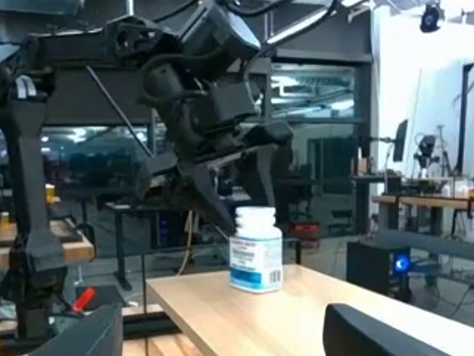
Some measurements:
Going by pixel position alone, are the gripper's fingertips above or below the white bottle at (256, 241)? Below
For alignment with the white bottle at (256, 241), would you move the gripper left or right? Right
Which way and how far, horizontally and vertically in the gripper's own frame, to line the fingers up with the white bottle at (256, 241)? 5.3 cm right, 9.9 cm down
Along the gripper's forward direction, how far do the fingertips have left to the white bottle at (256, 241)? 34.3 cm
